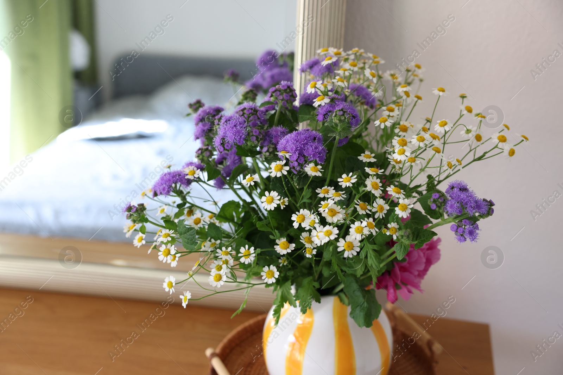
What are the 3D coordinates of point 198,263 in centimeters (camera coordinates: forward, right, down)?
(49, -10, 9)

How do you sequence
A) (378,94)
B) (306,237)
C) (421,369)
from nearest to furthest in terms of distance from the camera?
(306,237), (378,94), (421,369)

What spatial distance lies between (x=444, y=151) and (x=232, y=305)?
1.86ft

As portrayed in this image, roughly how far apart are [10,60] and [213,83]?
48 centimetres

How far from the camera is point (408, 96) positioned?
0.55 m

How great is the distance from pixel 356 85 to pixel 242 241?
27 centimetres

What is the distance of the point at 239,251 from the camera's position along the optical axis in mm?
504

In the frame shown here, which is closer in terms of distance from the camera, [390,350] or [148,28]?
[390,350]

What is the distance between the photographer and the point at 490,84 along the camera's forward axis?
32.5 inches

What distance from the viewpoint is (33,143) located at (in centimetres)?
91

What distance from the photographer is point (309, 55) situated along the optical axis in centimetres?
76

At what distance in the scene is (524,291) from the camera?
3.00ft

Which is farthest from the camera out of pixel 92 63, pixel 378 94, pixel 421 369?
pixel 92 63

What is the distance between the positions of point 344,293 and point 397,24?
0.57 m

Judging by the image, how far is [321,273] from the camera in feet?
1.88

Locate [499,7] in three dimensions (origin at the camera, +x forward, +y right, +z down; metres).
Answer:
(0.79, 0.43, -0.35)

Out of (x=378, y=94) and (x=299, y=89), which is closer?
(x=378, y=94)

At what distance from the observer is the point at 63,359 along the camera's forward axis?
2.44ft

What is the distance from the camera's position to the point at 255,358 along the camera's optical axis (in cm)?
74

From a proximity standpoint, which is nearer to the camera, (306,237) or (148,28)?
(306,237)

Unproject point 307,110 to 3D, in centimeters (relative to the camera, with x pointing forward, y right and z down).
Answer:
(50, 3, -10)

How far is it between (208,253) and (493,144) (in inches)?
25.8

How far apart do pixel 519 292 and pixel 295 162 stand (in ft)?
2.53
